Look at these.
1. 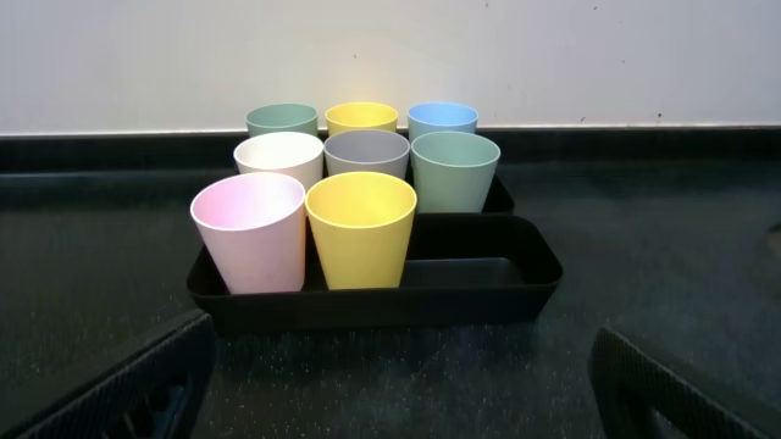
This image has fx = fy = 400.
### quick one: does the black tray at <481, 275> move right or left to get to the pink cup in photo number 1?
Left

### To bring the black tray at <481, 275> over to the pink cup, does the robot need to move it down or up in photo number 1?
Up

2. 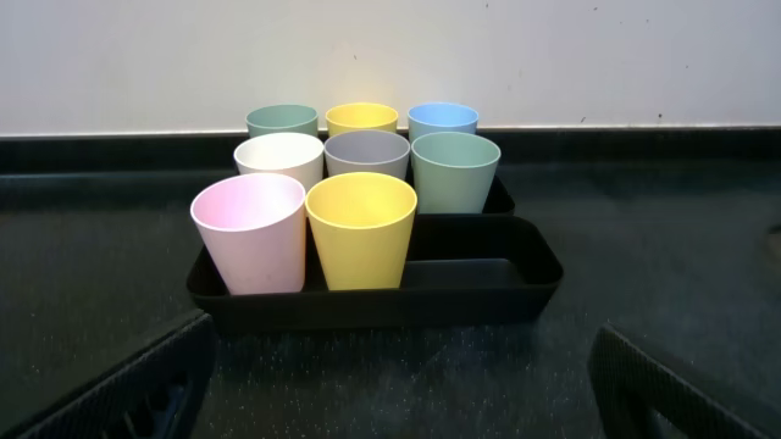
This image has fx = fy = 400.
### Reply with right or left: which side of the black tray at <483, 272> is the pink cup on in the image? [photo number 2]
Left

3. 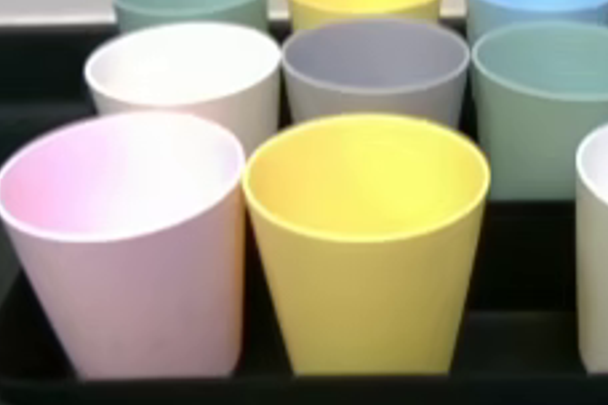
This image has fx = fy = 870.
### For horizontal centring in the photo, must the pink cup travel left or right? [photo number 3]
Right

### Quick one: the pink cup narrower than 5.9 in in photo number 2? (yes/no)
Yes

